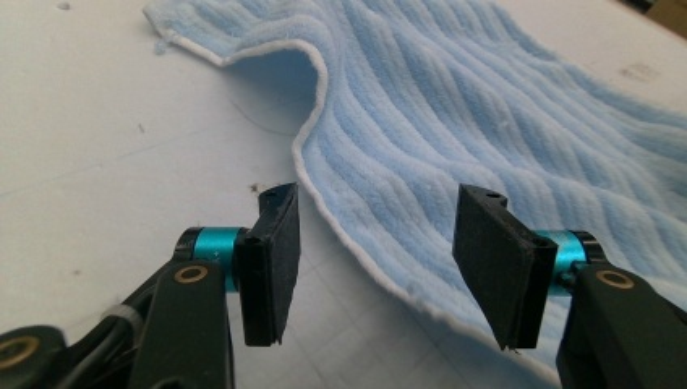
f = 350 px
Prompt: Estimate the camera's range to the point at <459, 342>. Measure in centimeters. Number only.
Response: 12.7

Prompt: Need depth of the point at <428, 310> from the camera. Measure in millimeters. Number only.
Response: 129

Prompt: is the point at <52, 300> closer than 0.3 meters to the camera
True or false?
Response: true

